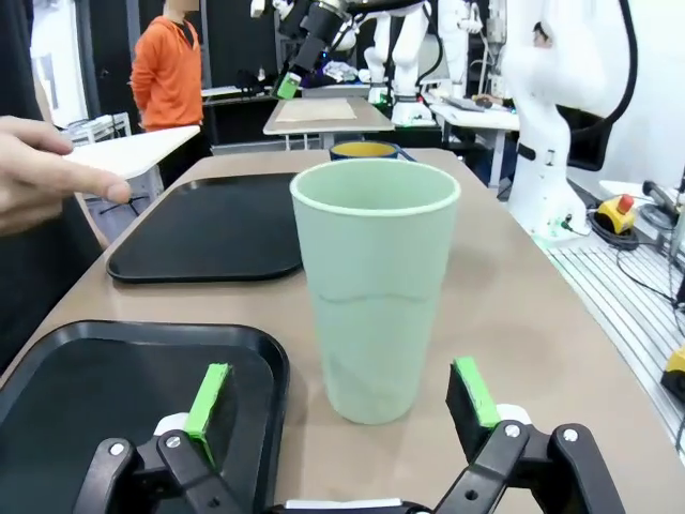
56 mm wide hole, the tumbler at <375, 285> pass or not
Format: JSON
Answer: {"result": false}
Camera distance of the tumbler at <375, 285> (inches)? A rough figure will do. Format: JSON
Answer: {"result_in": 7}
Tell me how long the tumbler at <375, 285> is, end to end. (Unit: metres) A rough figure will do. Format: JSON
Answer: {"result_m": 0.17}
